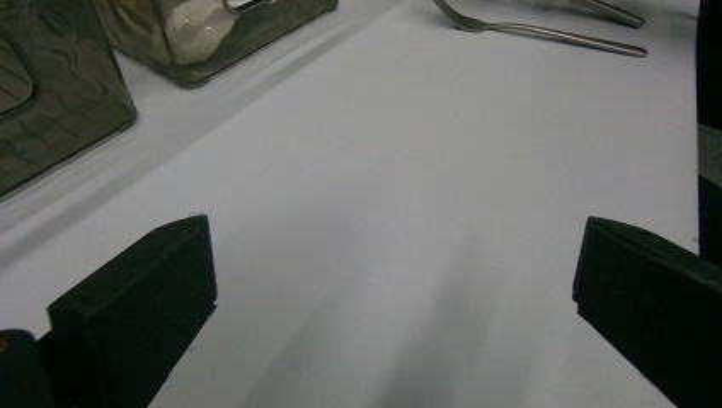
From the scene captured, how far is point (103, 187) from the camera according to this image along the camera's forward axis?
159 millimetres

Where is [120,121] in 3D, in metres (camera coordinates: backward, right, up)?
(-0.176, -0.116, 0.040)

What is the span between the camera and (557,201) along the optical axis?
18.4cm

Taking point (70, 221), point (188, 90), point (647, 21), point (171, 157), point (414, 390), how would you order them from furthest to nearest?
point (647, 21) → point (188, 90) → point (171, 157) → point (70, 221) → point (414, 390)

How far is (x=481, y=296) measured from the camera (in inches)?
5.75

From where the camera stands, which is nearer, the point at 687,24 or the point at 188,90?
the point at 188,90

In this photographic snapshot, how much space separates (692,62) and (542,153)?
0.209m

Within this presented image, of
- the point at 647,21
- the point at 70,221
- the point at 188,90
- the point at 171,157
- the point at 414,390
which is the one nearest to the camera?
the point at 414,390

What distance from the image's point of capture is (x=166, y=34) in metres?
0.180

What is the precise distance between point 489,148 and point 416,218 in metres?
0.069

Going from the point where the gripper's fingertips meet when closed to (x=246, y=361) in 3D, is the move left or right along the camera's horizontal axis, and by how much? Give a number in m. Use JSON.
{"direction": "left", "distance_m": 0.048}

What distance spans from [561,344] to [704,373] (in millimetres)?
82

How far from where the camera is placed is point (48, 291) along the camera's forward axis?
12.9cm

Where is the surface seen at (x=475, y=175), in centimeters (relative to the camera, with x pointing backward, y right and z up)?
(-18.9, 5.9, 1.5)

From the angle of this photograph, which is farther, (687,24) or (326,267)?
(687,24)

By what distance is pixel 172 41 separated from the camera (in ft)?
0.601

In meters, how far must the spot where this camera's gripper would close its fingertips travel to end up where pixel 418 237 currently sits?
0.050

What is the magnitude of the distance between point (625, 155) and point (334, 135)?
0.554 ft

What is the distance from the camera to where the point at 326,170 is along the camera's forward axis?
179 mm

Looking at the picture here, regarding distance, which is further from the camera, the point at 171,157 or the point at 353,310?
the point at 171,157

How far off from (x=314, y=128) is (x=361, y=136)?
26 mm

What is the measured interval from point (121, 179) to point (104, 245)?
35 millimetres

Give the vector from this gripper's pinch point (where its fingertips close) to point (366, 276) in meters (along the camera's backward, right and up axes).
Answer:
(-0.033, -0.007, -0.021)

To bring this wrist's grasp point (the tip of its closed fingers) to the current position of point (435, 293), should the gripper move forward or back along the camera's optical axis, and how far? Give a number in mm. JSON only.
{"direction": "forward", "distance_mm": 31}

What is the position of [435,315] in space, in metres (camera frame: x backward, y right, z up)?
(-0.139, 0.028, -0.042)

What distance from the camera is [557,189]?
18.9 cm

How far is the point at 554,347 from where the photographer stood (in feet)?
0.446
